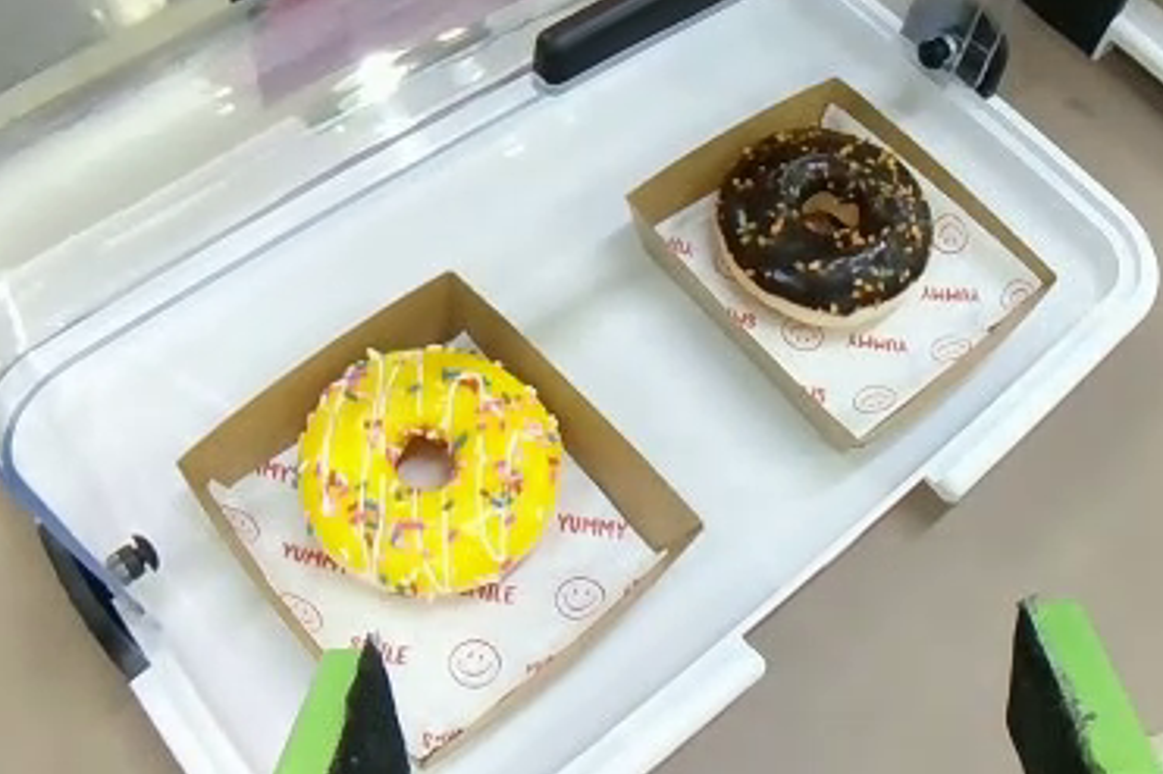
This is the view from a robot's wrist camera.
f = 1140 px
<question>Tell me how far into the scene the yellow donut @ (393, 534) sits, measured from the camera.
A) 19 cm
B) 38 cm</question>
<answer>B</answer>
<question>What's the yellow donut @ (393, 534)'s width?
A) 5 cm
B) 9 cm
C) 3 cm
D) 16 cm</question>
<answer>B</answer>
<question>Would the chocolate donut @ (822, 220) make it through a 20 cm-wide passage?
A) Yes
B) No</question>
<answer>A</answer>
